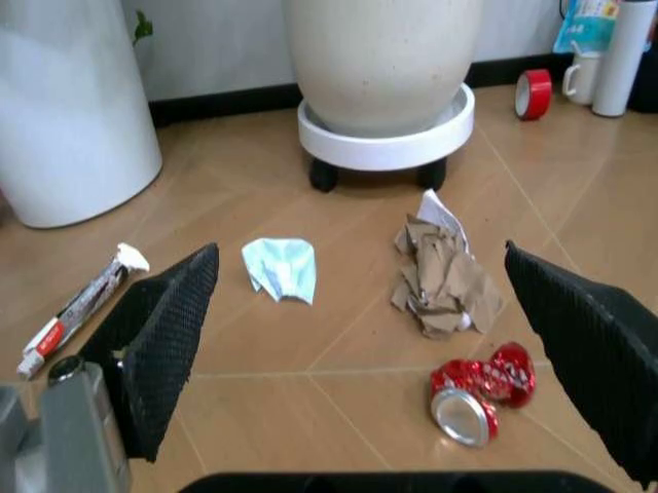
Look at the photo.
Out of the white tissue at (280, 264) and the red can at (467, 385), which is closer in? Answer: red can
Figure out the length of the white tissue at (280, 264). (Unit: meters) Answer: 0.109
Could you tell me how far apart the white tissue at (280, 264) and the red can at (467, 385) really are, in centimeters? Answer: 30.6
